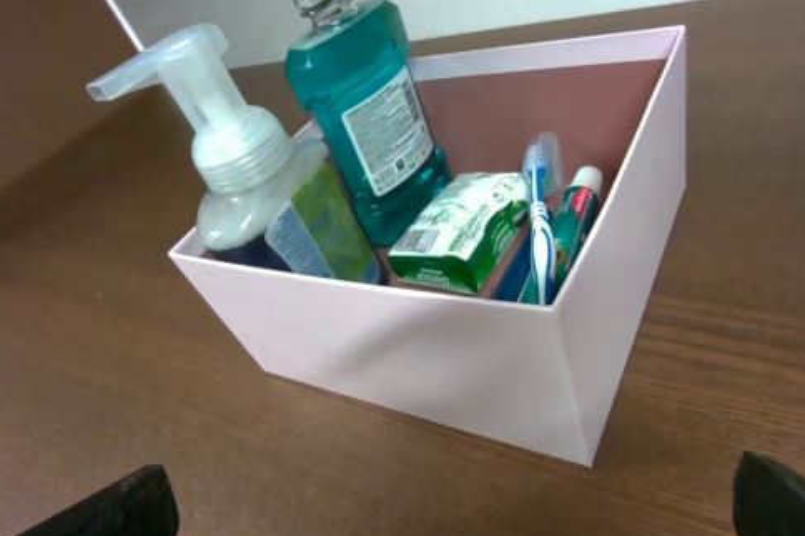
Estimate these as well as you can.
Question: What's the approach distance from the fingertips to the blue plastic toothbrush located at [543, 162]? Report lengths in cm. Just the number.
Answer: 24.1

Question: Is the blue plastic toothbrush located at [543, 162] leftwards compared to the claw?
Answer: no

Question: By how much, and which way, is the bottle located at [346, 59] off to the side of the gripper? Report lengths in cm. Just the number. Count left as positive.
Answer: 4.7

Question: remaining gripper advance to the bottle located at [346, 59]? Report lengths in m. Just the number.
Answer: 0.241

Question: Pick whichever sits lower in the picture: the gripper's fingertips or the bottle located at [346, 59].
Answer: the gripper's fingertips

